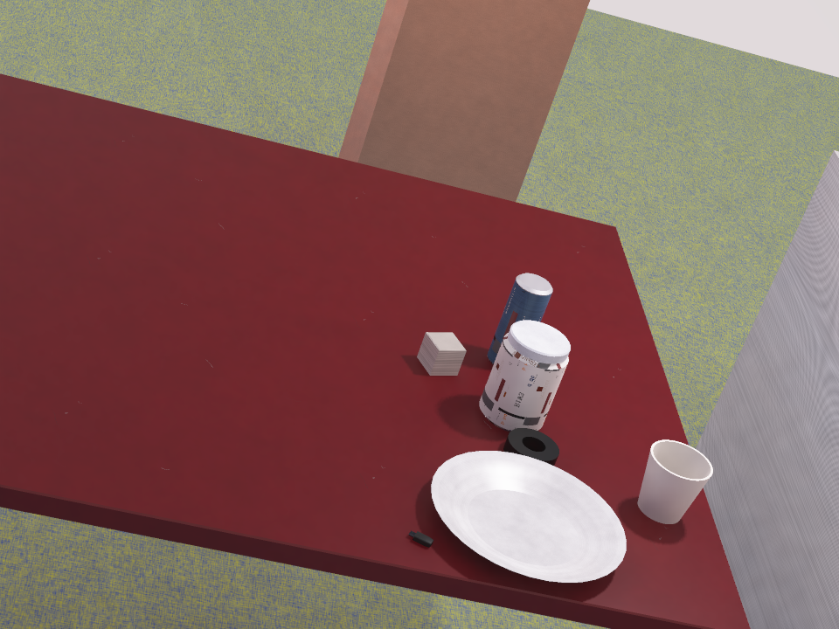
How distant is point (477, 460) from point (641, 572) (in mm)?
242

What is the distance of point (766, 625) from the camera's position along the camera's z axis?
2714mm

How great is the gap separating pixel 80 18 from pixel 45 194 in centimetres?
277.3

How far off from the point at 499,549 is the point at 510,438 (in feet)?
0.72

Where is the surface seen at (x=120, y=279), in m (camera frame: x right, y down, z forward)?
(-0.397, -0.047, 2.284)

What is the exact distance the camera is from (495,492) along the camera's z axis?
211.3 centimetres

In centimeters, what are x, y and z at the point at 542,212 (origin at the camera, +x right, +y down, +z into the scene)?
(20.5, -17.0, 286.8)

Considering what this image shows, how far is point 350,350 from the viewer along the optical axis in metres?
2.30

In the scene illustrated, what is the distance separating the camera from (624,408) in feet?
7.85

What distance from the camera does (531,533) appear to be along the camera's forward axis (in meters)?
2.06

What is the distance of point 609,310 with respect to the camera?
8.645 ft

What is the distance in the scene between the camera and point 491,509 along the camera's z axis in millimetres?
2078

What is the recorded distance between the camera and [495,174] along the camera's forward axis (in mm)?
3984

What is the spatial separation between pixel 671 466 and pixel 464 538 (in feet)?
1.17

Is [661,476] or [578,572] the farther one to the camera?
[661,476]

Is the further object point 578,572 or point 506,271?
point 506,271

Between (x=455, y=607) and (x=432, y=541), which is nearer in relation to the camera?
(x=432, y=541)
